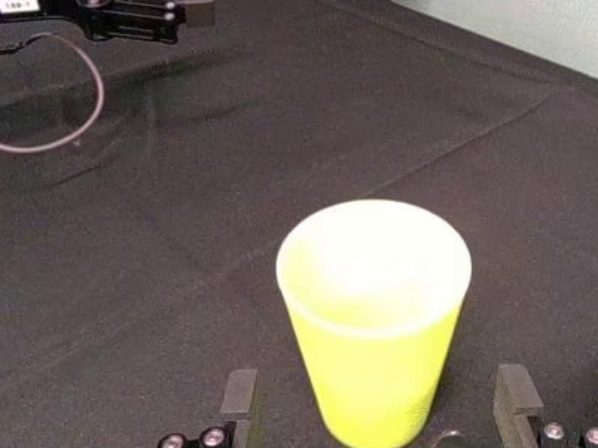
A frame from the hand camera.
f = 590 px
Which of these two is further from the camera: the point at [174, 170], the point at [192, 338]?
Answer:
the point at [174, 170]
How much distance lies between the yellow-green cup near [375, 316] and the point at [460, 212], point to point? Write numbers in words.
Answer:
thirteen centimetres
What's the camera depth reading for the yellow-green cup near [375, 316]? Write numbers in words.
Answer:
twenty-four centimetres
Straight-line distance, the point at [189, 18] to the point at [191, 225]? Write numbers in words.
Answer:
thirteen centimetres
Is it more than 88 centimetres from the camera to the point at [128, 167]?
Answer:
no
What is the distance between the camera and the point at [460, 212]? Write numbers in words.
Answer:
thirty-four centimetres
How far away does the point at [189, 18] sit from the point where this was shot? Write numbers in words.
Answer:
thirty-five centimetres
